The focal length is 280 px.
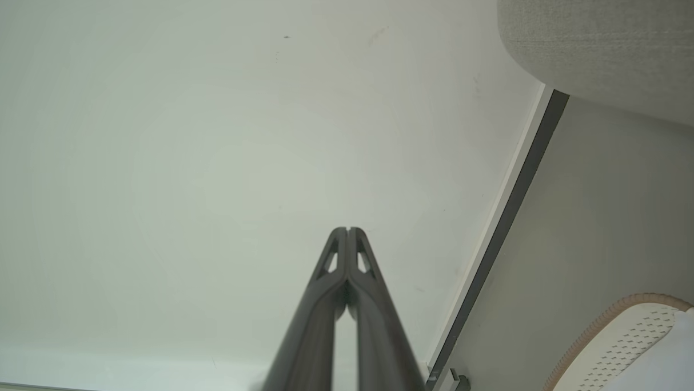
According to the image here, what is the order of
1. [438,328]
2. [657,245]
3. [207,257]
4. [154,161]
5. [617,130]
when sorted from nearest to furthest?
[657,245]
[617,130]
[154,161]
[207,257]
[438,328]

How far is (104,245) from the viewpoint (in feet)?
2.343

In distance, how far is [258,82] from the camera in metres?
0.564

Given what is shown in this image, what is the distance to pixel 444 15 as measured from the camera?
20.55 inches

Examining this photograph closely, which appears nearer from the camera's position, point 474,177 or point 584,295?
point 584,295

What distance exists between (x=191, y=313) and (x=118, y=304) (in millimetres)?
215

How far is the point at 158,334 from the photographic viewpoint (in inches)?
34.57

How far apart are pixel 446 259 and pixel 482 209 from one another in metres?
0.175

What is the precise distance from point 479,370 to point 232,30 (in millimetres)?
1068

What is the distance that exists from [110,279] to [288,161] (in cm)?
63.9

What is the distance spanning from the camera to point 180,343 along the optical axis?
0.904 m

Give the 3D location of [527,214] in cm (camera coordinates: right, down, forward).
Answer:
(45.3, 4.8, 68.6)

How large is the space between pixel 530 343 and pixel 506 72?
615 mm

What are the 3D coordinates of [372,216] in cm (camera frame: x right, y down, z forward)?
(6.4, 5.3, 70.7)

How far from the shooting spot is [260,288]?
807 millimetres

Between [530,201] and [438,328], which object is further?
[438,328]

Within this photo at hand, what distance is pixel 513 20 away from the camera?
0.290 m

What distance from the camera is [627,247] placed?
43.9 cm

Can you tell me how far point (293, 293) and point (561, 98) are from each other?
32.56 inches

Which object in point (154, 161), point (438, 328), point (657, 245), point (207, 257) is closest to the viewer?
point (657, 245)

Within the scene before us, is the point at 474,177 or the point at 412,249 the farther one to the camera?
the point at 412,249

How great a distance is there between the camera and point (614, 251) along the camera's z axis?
1.511 feet

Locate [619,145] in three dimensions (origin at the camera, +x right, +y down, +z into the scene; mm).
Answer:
(483, -90, 475)
